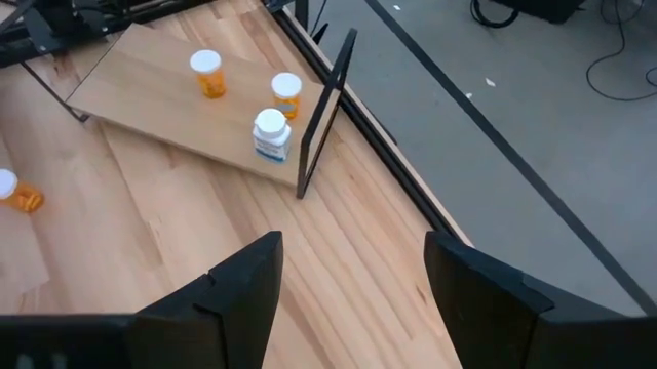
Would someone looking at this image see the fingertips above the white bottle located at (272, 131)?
No.

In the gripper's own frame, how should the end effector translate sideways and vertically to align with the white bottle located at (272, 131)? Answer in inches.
Shift 3.2 in to the left and 1.3 in down.

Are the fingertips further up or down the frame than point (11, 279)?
The fingertips are further up in the frame.

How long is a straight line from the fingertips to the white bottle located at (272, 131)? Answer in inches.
That's about 14.1 in.

